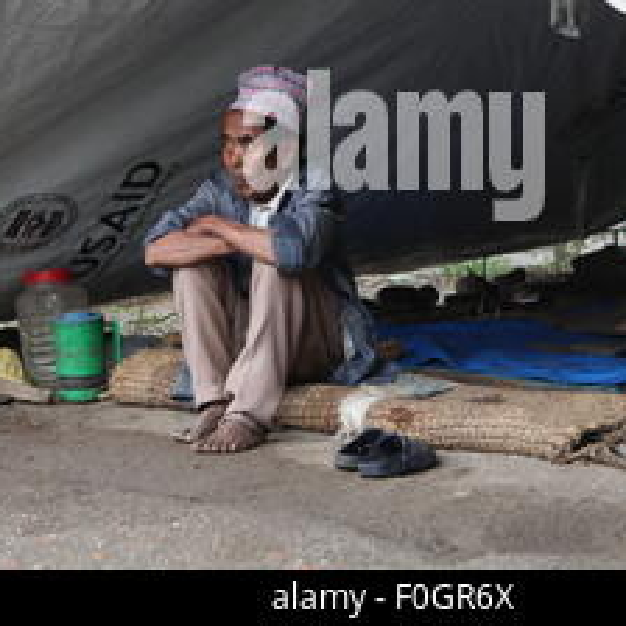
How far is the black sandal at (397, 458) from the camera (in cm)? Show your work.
Opposite edges: (357, 463), (438, 459)
Physical size ≈ 18.7 cm
Size in the image = √((438 - 357)² + (463 - 459)²) = 81 px
Focal length ≈ 1560 px
Distance = focal length · physical size / size in the image = 1560 · 18.7 / 81 = 360.1 cm
